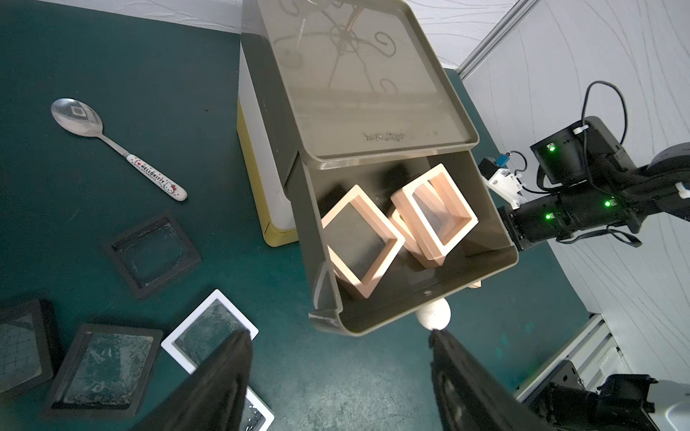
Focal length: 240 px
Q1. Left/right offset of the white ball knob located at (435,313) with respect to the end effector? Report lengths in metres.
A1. My estimate is 0.075 m to the right.

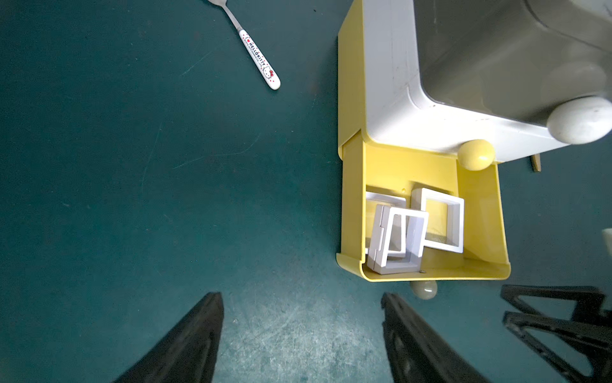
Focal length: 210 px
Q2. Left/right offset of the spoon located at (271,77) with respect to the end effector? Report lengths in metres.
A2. My estimate is 0.041 m to the left.

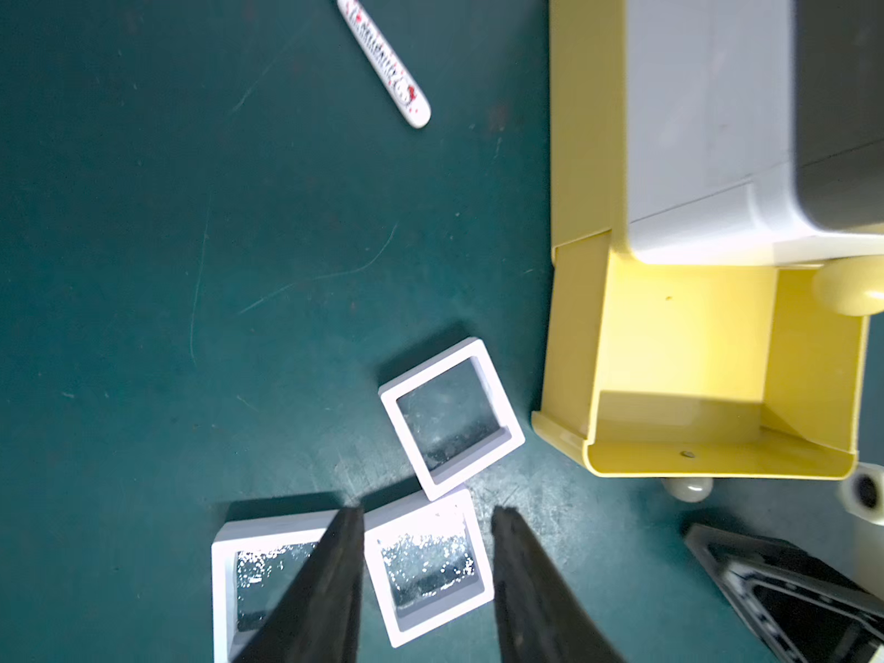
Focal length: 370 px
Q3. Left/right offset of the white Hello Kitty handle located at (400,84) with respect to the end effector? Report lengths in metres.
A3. My estimate is 0.018 m to the left.

